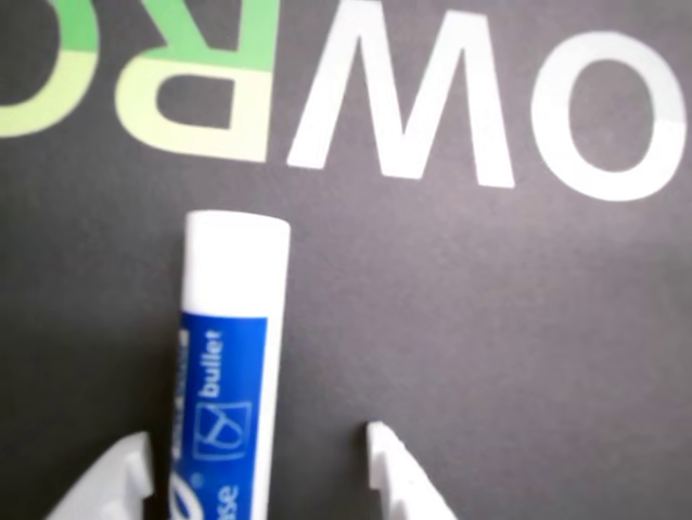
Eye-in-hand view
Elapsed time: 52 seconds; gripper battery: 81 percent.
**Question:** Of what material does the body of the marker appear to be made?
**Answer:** Plastic

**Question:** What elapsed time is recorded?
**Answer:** The recorded elapsed time is 52 seconds.

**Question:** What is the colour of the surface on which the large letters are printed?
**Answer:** Dark grey or black

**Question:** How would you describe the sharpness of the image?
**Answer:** The image is somewhat soft and slightly blurred.

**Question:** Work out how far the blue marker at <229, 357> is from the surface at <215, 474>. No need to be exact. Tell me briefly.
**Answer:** About 2 cm, straight-line.

